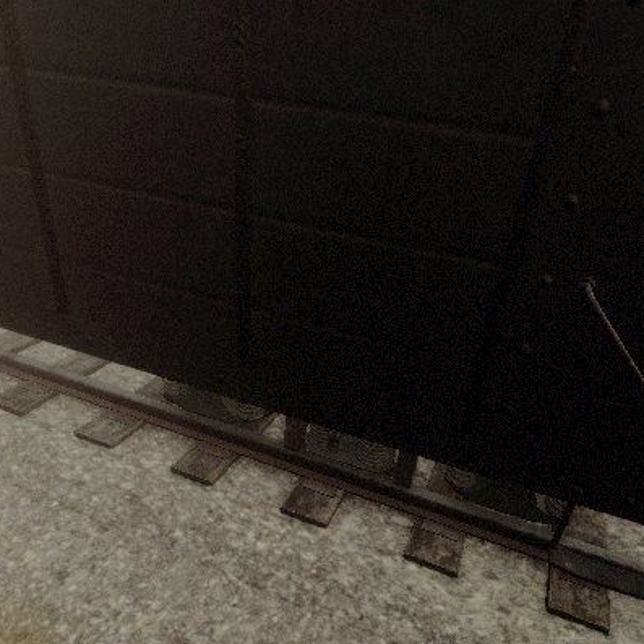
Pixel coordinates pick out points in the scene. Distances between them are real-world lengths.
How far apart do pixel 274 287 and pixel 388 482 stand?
1.95 metres

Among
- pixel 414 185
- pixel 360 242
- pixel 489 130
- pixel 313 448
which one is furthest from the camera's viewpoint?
pixel 313 448

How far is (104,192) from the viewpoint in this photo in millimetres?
3026

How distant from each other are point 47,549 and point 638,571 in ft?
13.5

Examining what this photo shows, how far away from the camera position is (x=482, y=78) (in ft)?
6.93

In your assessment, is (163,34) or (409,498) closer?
(163,34)

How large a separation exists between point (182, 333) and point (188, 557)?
65.3 inches

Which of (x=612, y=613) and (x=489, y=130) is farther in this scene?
(x=612, y=613)

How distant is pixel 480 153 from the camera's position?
2.20 meters

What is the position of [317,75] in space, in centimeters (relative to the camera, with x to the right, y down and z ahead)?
(-2, -102, 235)

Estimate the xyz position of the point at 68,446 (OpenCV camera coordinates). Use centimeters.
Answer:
(-213, 108, 436)

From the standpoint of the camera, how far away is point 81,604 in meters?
3.20

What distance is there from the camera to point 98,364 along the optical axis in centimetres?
552

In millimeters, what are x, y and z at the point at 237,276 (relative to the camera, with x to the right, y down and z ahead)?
(-445, -221, 2834)

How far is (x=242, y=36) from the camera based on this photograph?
2.39 m

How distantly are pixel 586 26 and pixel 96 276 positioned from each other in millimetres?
2781

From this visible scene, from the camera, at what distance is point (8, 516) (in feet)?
12.6

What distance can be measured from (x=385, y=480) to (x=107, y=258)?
2495 mm

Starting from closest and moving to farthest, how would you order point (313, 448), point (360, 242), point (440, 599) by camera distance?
1. point (360, 242)
2. point (440, 599)
3. point (313, 448)

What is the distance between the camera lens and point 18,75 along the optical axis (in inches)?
115

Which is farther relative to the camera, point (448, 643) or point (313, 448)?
point (313, 448)

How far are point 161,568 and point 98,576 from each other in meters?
0.41

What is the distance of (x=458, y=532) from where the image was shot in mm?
3694
